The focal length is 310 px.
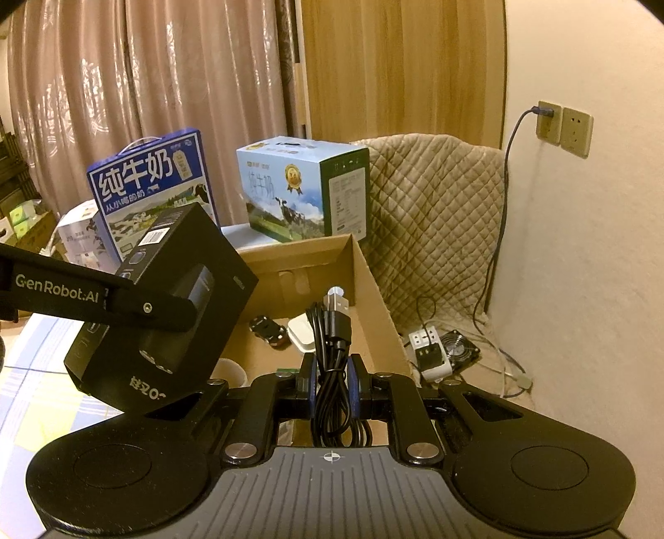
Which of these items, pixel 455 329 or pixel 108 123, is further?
pixel 108 123

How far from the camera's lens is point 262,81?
1176 millimetres

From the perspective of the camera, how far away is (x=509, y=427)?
0.193ft

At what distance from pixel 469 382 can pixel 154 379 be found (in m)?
0.750

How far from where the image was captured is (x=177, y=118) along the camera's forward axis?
1249 millimetres

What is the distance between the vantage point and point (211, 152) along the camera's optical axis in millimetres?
1402

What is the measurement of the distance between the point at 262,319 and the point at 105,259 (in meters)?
0.407

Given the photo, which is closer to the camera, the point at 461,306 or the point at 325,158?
the point at 325,158

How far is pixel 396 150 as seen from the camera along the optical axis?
0.644m

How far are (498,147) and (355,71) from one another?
1.384ft

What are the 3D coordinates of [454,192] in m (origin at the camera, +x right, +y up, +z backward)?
(0.305, 0.233, -0.696)

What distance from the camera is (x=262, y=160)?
0.572 metres

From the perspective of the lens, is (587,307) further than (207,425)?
Yes

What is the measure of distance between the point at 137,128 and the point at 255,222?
3.711 ft

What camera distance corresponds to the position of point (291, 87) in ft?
3.965

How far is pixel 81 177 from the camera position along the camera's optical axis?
129.6 cm

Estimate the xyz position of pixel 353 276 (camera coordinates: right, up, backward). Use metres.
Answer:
(0.035, 0.016, -0.454)

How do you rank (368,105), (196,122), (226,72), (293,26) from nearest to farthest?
(368,105) < (293,26) < (226,72) < (196,122)

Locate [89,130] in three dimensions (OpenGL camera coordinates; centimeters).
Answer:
(-131.5, 86.1, -115.7)

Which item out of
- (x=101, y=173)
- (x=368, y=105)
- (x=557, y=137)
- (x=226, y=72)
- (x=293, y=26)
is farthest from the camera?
(x=226, y=72)

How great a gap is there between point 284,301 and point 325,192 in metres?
0.192

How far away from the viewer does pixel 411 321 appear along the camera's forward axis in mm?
839

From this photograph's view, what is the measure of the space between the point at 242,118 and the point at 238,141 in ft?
0.398
